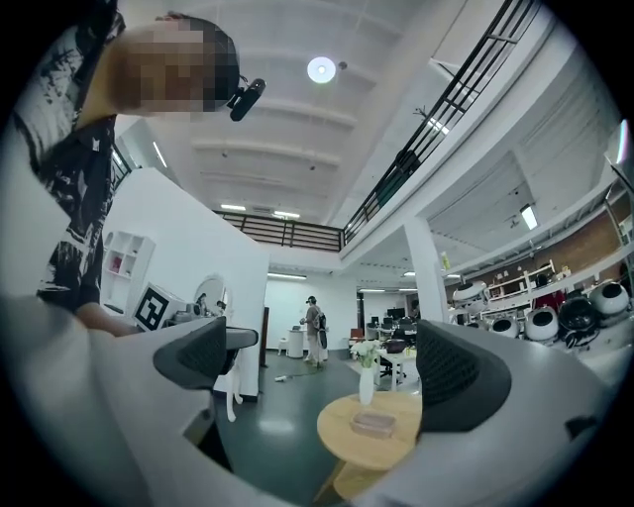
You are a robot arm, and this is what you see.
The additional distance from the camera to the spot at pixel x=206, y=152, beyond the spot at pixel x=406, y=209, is 259 centimeters.
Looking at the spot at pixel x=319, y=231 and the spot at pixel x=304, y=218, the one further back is the spot at pixel x=304, y=218.
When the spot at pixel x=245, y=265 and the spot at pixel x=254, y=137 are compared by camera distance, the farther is the spot at pixel x=254, y=137.
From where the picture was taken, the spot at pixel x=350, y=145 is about 429 centimeters away.
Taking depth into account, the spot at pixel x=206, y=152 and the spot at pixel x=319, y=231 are 555 centimeters apart.
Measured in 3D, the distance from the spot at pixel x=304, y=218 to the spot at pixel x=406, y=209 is 654 centimeters.
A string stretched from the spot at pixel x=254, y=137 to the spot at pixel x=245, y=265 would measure 501 centimeters.
